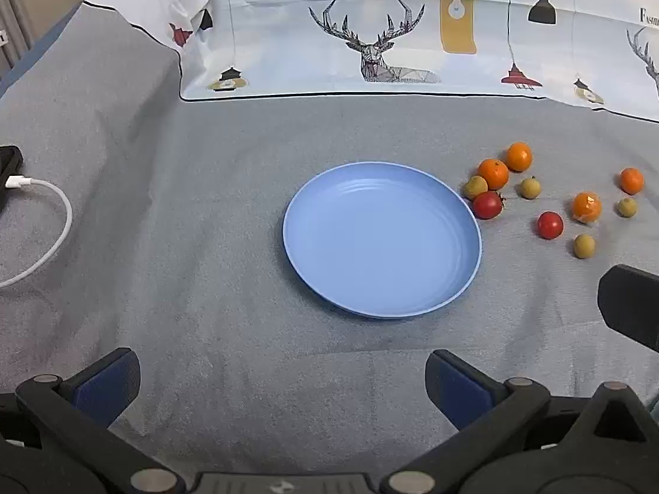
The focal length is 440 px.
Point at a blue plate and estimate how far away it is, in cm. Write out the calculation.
Position in the image: (378, 237)
Edge pixels: (283, 240), (480, 240)
Apparent size = 480 - 283 = 197 px
Physical size ≈ 19.6 cm
Depth = focal length · physical size / apparent size = 440 · 19.6 / 197 = 43.8 cm
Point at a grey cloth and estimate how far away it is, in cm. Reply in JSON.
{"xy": [172, 266], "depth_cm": 42.8}
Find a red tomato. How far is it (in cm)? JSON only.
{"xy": [549, 223], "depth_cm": 41.7}
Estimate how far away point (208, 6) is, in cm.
63.7
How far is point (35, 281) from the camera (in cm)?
28.2
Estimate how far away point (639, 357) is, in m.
0.322
